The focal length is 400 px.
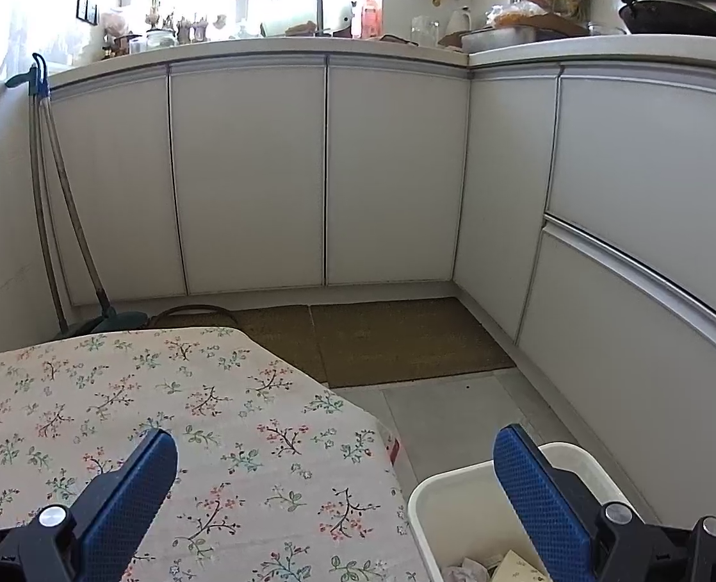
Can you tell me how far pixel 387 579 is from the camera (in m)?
0.242

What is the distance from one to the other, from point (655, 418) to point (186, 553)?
0.649 meters

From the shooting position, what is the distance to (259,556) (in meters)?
0.257

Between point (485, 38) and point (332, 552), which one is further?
point (485, 38)

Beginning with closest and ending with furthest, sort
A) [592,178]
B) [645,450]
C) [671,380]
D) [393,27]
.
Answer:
[671,380]
[645,450]
[592,178]
[393,27]

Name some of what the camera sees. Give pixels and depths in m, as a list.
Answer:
- cabinet doors (248, 174): 0.964 m
- bin (433, 514): 0.338 m

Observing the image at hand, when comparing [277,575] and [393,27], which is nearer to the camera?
[277,575]

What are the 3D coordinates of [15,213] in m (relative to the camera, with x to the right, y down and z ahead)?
(-0.825, -0.214, 0.679)

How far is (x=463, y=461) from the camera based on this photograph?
0.677 m

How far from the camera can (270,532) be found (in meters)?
0.278

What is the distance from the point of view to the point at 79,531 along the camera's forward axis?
53mm

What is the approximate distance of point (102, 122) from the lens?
2.635ft

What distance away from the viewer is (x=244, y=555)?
25.5cm

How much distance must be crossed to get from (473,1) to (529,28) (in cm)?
75.1

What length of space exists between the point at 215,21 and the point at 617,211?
4.997ft

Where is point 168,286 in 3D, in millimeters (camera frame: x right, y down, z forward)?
(-541, -21, 1038)

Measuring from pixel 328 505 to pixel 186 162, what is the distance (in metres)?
0.898

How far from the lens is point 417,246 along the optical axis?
1.156 meters
